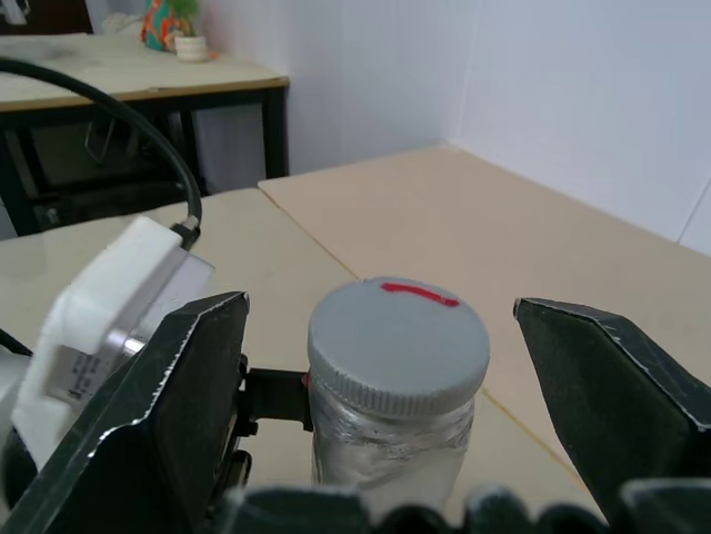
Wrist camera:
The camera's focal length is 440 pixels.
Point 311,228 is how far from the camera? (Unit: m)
Close to 0.557 metres.
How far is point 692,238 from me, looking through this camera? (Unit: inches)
22.8 inches.
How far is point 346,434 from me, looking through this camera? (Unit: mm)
The camera is 102 millimetres from point 346,434.
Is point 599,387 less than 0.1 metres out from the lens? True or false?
true
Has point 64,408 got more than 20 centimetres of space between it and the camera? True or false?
false
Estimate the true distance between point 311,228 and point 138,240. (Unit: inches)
Estimated: 17.4 inches.
